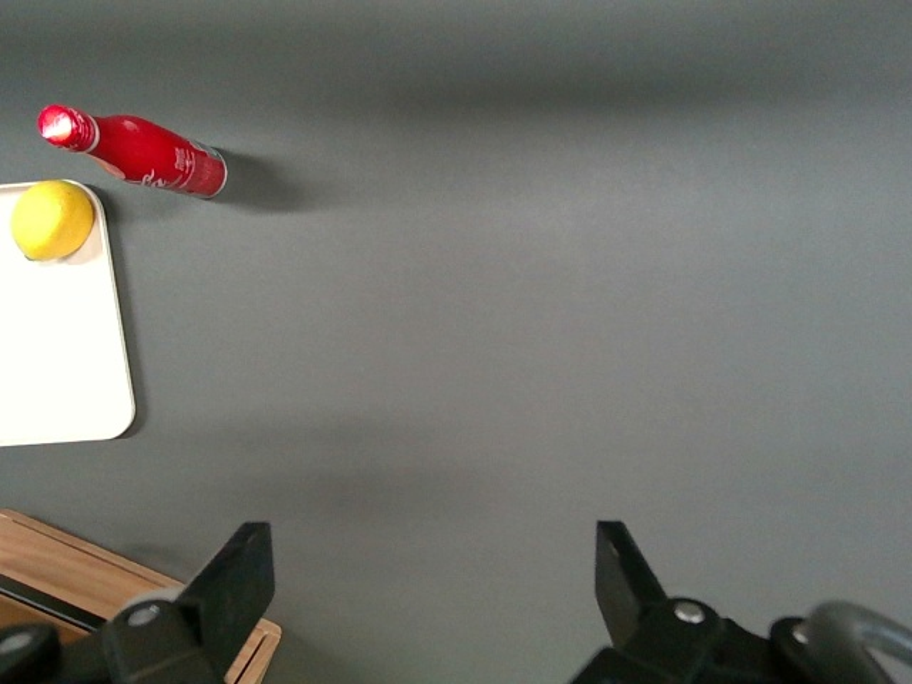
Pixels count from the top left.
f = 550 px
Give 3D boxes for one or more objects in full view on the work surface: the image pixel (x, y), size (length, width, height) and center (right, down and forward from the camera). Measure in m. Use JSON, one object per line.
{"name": "red bottle", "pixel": [131, 148], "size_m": [0.054, 0.047, 0.178], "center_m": [-0.249, -0.153, 0.458]}

